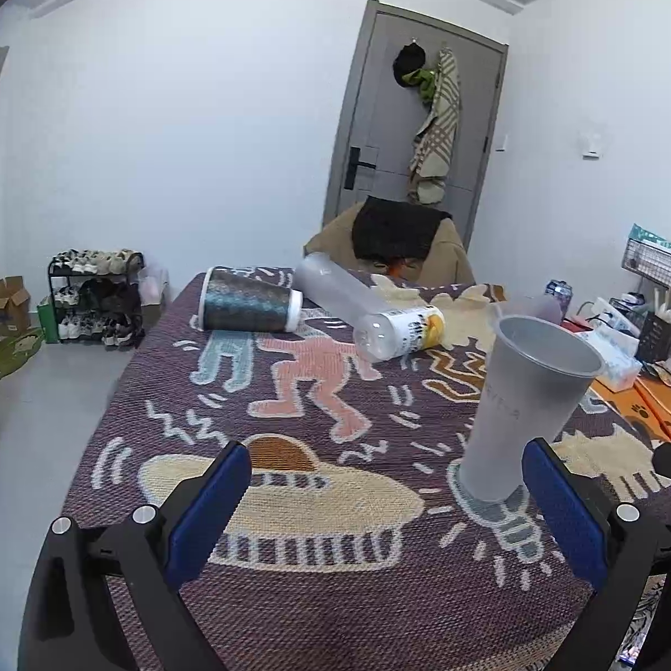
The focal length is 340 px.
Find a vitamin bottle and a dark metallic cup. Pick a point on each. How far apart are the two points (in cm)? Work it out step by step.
Vitamin bottle: pixel (402, 331), depth ≈ 43.7 cm
Dark metallic cup: pixel (250, 307), depth ≈ 42.5 cm
Offset across the image ≈ 20.3 cm
Depth offset = 43.7 - 42.5 = 1.2 cm
Distance = sqrt(offset across the image^2 + depth offset^2) = sqrt(20.3^2 + 1.2^2) = 20.3 cm
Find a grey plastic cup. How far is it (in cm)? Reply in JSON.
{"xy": [524, 408], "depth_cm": 21.1}
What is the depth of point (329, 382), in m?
0.393
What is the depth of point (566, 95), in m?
1.078
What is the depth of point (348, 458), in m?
0.291
